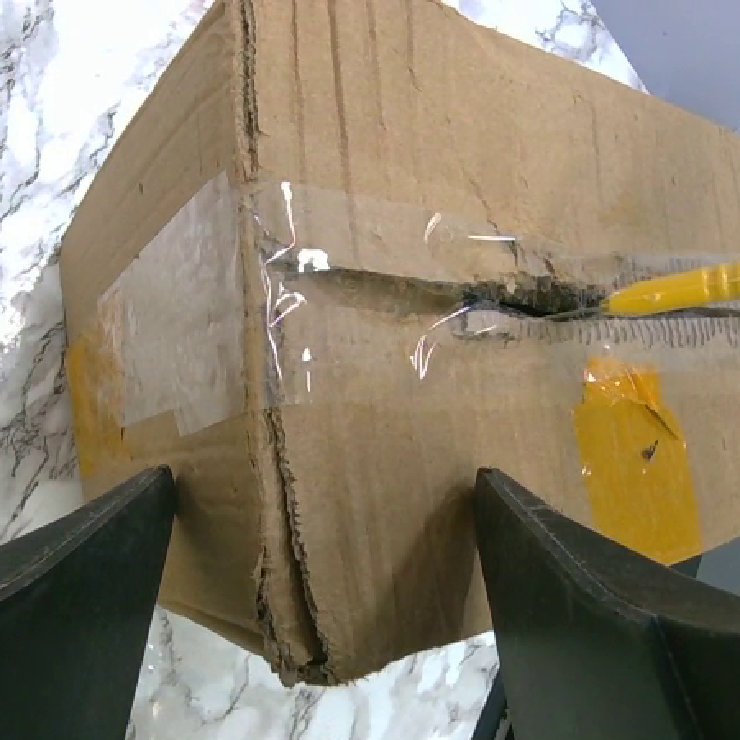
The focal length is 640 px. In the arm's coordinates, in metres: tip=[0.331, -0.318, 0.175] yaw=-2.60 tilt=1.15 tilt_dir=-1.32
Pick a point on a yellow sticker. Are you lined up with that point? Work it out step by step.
Yellow sticker: pixel (629, 435)
Going straight down, the gripper lands at: (319, 482)
Offset right in the picture ~ 0.093 m
Offset up in the picture ~ 0.015 m
Picture right, in the arm's axes = (cos(yaw), sin(yaw)) = (cos(-2.60), sin(-2.60)) = (-0.857, -0.516)
Picture up, in the arm's axes = (-sin(yaw), cos(yaw)) = (0.516, -0.857)
Move = offset right * picture right + offset up * picture up = 0.093 * (-0.857, -0.516) + 0.015 * (0.516, -0.857) = (-0.072, -0.061) m
Target = tip + move = (0.331, -0.318) + (-0.072, -0.061) = (0.259, -0.379) m
Length of the move = sqrt((-0.072)**2 + (-0.061)**2) = 0.094 m
Lined up (within 0.02 m)? 0.094 >= 0.02, so no
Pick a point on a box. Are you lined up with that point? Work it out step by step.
Box: pixel (319, 246)
Going straight down, the gripper lands at: (319, 482)
Offset right in the picture ~ -0.014 m
Offset up in the picture ~ 0.046 m
Picture right, in the arm's axes = (cos(yaw), sin(yaw)) = (cos(-2.60), sin(-2.60)) = (-0.857, -0.516)
Picture up, in the arm's axes = (-sin(yaw), cos(yaw)) = (0.516, -0.857)
Move = offset right * picture right + offset up * picture up = -0.014 * (-0.857, -0.516) + 0.046 * (0.516, -0.857) = (0.036, -0.032) m
Target = tip + move = (0.331, -0.318) + (0.036, -0.032) = (0.367, -0.350) m
Length of the move = sqrt(0.036**2 + (-0.032)**2) = 0.048 m
Lined up (within 0.02 m)? 0.048 >= 0.02, so no
